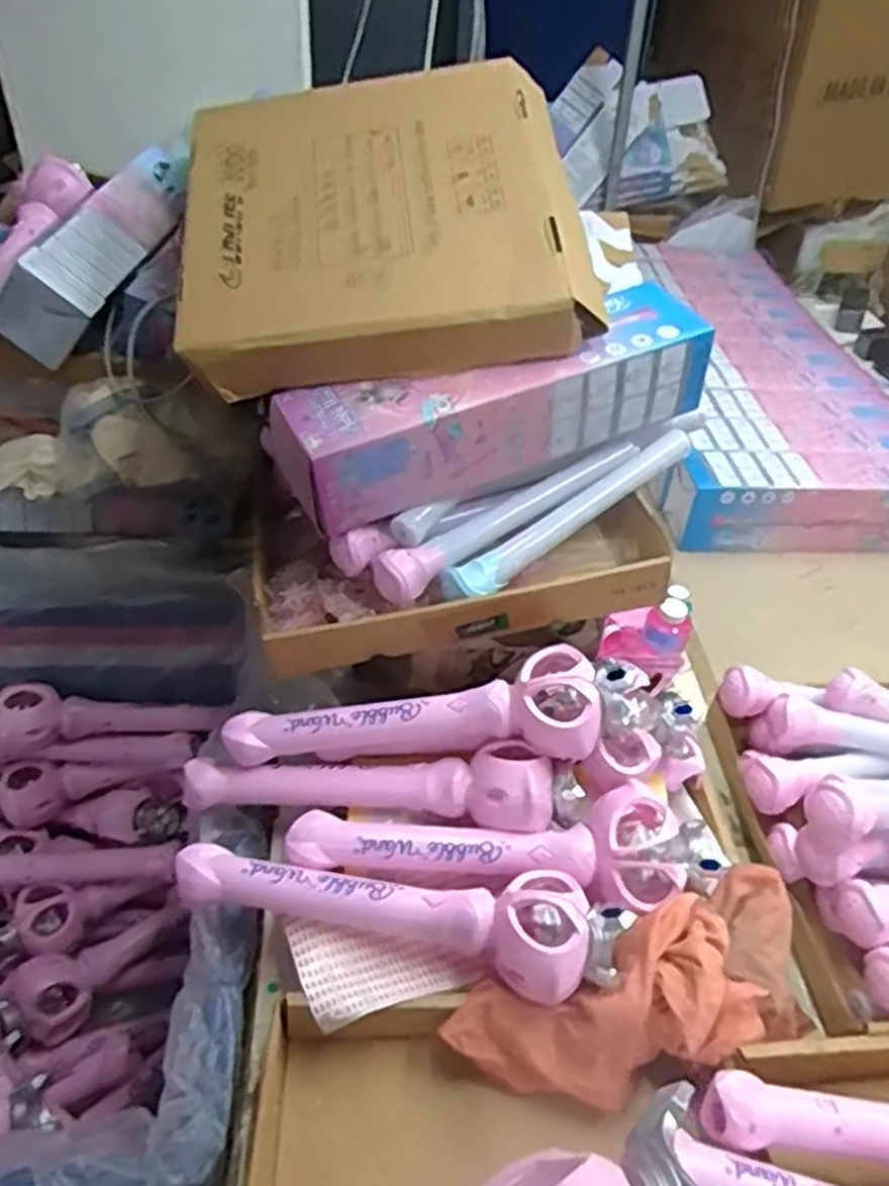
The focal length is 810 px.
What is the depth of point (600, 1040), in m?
0.59
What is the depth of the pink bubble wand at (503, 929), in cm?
66.5
